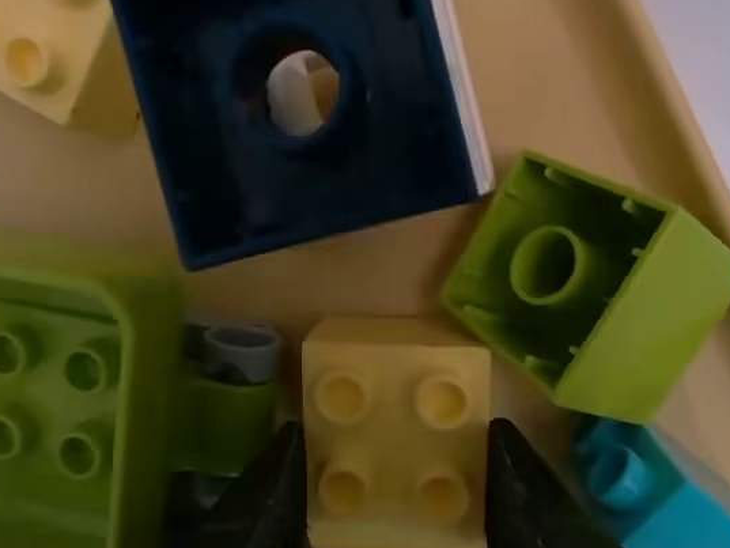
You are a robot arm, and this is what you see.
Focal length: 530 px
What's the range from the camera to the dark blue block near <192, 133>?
67mm
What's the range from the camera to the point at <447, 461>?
89mm
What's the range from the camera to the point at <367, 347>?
90mm
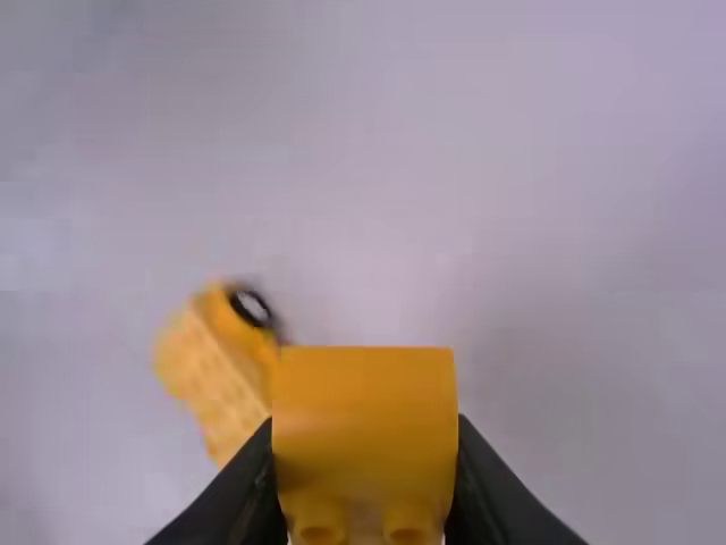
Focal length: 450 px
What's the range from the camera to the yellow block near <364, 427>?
74mm
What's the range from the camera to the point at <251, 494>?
64mm
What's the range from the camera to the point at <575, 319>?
190mm
